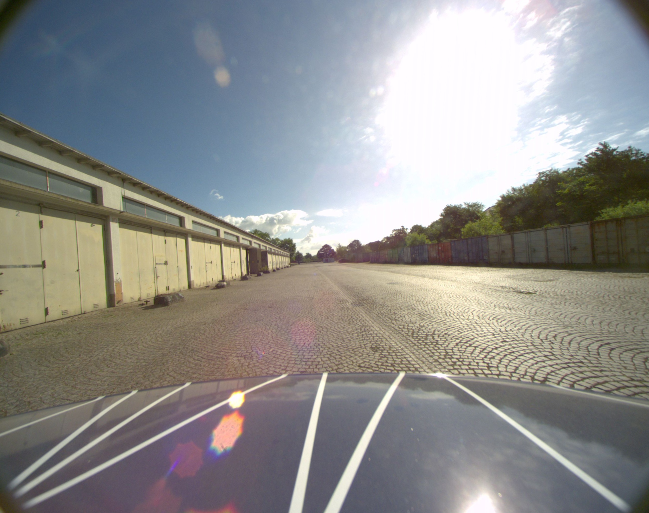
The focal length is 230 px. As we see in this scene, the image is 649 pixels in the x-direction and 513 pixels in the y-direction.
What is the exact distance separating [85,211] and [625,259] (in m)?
24.4

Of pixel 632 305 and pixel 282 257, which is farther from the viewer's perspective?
pixel 282 257

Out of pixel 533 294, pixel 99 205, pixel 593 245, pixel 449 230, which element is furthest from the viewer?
pixel 449 230

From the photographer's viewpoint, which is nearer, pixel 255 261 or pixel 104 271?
pixel 104 271

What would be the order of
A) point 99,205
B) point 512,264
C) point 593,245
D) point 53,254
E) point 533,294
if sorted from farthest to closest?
point 512,264 → point 593,245 → point 99,205 → point 533,294 → point 53,254

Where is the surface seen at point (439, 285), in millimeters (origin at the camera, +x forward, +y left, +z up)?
(11927, -5950, -1399)

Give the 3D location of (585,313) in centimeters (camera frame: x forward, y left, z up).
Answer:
(573, -654, -136)

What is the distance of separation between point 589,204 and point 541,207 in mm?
8062

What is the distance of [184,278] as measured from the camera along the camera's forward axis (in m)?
14.8

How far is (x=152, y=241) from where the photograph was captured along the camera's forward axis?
11951mm

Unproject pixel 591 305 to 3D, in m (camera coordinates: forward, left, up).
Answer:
(6.46, -7.52, -1.31)

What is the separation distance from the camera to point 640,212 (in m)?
14.9

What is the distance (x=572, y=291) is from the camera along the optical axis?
8.25m

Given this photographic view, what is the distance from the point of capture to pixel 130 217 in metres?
9.86

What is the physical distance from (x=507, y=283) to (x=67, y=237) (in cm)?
1784

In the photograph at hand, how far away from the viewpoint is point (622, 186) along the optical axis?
24.2m

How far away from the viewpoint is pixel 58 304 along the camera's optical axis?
729cm

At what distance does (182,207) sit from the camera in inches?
565

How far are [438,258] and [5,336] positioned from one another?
3165 cm

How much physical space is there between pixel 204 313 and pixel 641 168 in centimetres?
4318

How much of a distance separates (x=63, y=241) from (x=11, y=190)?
6.89 ft

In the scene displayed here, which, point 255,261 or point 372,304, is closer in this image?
point 372,304

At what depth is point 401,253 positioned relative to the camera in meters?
38.9
